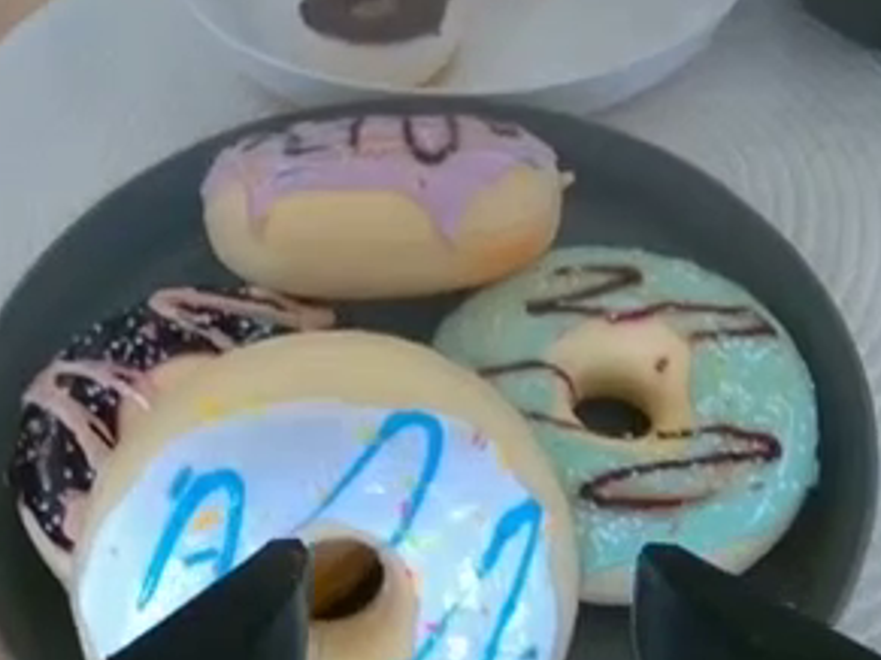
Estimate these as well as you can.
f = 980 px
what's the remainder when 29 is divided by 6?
The remainder is 5.

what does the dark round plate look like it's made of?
It looks like ceramic or a hard plastic with a matte finish.

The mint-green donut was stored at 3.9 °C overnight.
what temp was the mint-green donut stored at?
3.9 °C

How long is the pink donut located at column 382, row 204 from one end to the other? Measure in cm. No need to be exact.
approximately 8 centimeters

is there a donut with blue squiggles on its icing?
Yes, the donut at the front has blue squiggles on white icing.

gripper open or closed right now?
It's open, with a gap between the two black fingers.

